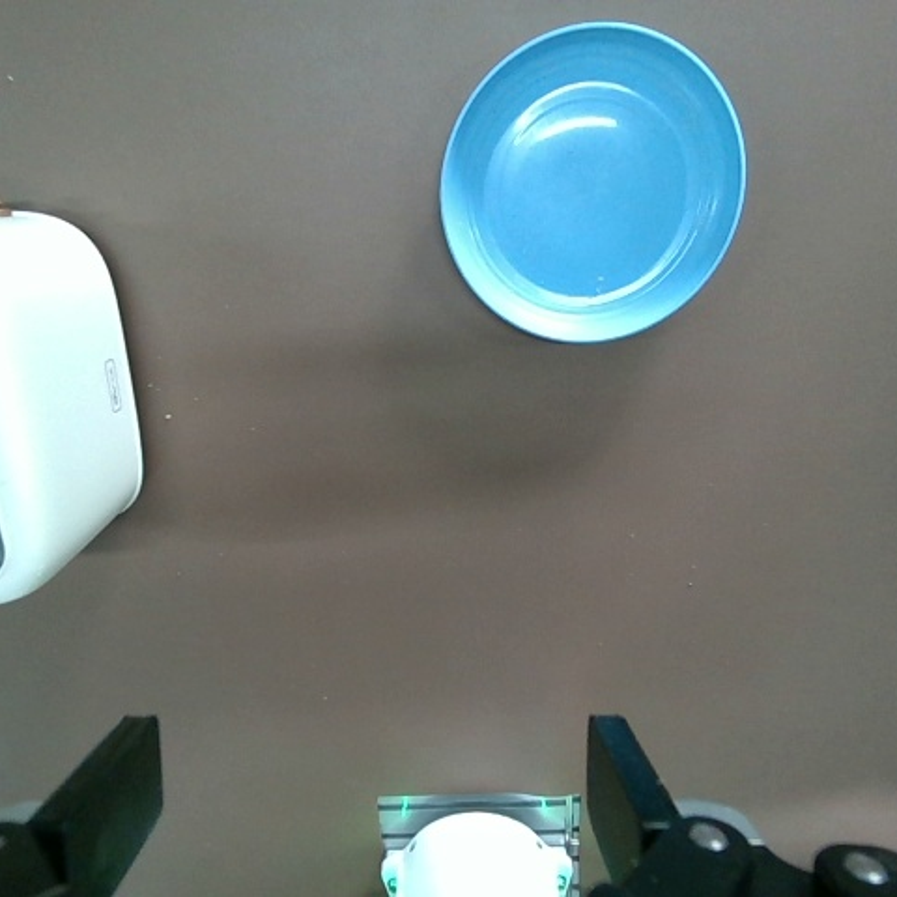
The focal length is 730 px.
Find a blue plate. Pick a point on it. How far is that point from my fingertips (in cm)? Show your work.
Where the fingertips would meet: pixel (378, 730), depth ~ 16.4 cm
Blue plate: pixel (593, 172), depth ~ 48.5 cm
Forward = object depth - fingertip depth = 48.5 - 16.4 = 32.1 cm
Right of the fingertips ~ 12.4 cm
Down from the fingertips ~ -25.3 cm
Straight-line distance = sqrt(forward**2 + right**2 + down**2) = sqrt(32.1**2 + 12.4**2 + (-25.3)**2) = 42.7 cm
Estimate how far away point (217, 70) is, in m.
0.47
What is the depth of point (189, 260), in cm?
51.8
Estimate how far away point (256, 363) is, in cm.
54.4
